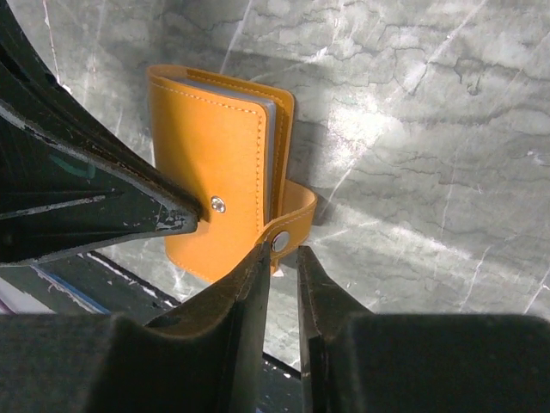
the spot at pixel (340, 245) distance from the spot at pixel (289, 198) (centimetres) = 3.5
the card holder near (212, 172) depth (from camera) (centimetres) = 16.6
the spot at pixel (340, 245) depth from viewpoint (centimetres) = 18.3
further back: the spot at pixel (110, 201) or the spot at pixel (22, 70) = spot at pixel (110, 201)
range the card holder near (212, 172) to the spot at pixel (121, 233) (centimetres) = 5.0
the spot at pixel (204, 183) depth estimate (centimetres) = 17.2
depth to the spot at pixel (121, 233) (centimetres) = 17.1
